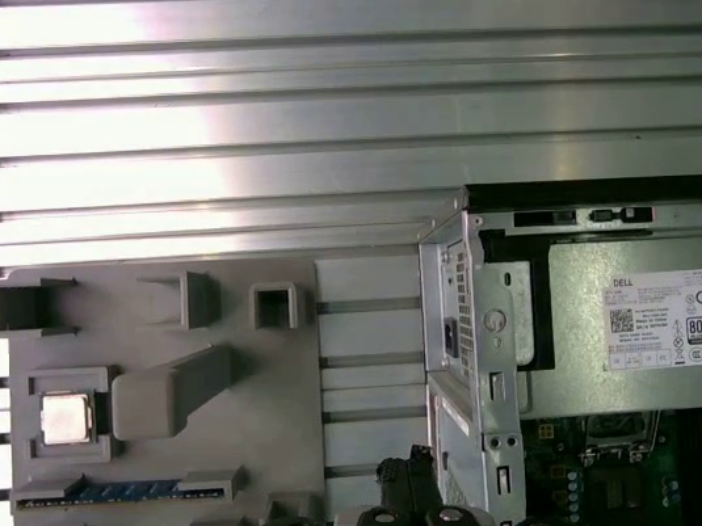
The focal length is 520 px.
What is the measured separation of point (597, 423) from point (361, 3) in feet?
1.16

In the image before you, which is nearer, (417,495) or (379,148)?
(417,495)

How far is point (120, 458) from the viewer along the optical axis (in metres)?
0.37

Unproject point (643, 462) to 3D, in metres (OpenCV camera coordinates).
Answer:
(0.209, 0.143, 0.356)

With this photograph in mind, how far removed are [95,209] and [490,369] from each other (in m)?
0.32

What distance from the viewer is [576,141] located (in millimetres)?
389

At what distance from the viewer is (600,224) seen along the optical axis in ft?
0.71

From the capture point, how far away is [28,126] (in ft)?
1.29

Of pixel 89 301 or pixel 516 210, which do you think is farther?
pixel 89 301

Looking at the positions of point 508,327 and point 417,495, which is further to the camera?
point 508,327

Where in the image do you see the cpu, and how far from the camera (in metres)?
[67,417], 0.359 metres

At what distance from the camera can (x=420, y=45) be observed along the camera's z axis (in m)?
0.39

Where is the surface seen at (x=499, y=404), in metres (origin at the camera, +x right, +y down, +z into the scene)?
(0.060, 0.058, 0.208)

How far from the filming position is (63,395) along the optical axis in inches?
14.21

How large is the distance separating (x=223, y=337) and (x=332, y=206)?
0.12m

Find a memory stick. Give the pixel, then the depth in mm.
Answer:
[129, 489], 358 mm

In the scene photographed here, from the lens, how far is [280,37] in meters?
0.40

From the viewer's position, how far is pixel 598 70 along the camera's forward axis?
39.2cm

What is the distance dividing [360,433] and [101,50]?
34.3 centimetres
